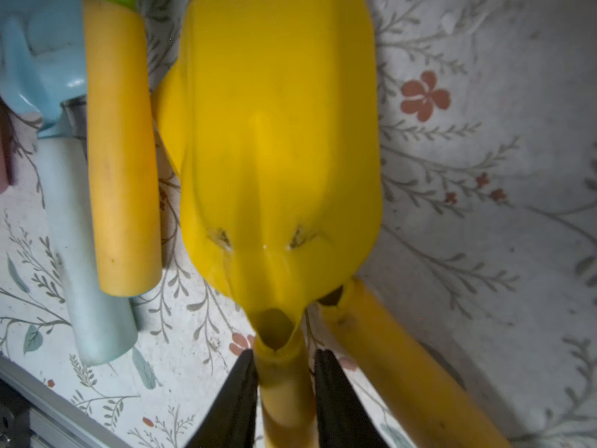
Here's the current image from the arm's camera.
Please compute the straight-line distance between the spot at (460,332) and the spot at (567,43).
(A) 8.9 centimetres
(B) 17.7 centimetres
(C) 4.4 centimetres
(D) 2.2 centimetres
(A)
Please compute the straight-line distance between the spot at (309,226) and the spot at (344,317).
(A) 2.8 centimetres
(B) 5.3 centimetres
(A)
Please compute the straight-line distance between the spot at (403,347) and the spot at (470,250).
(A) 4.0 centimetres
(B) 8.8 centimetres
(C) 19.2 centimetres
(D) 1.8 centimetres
(A)
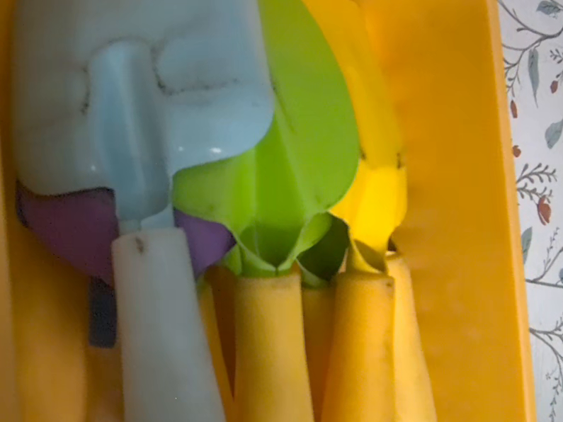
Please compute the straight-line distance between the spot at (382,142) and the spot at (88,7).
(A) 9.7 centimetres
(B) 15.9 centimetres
(A)
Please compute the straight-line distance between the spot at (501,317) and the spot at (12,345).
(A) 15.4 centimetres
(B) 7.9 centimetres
(A)
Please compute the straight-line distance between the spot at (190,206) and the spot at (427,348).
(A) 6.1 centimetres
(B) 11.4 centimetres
(B)
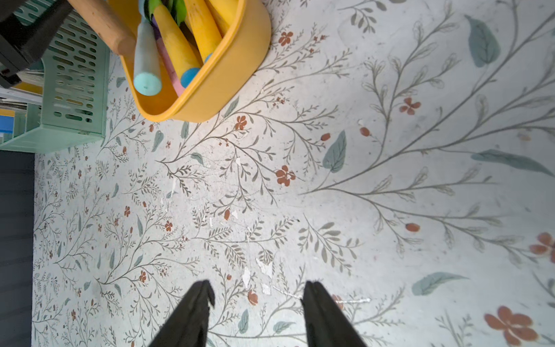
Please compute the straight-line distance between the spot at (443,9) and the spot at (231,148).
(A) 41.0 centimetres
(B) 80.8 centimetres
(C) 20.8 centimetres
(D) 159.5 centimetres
(C)
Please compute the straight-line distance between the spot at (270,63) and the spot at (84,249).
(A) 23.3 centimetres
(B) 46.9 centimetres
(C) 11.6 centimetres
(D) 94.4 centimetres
(B)
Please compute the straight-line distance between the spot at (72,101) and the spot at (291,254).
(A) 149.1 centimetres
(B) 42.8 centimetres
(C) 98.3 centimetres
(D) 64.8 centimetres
(B)
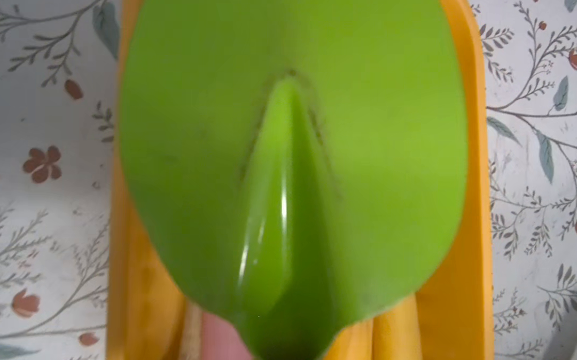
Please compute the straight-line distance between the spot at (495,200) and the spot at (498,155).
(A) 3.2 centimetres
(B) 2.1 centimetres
(A)
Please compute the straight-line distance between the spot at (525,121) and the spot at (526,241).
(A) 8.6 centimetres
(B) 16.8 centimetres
(A)
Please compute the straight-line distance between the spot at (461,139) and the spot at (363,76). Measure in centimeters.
2.6 centimetres.
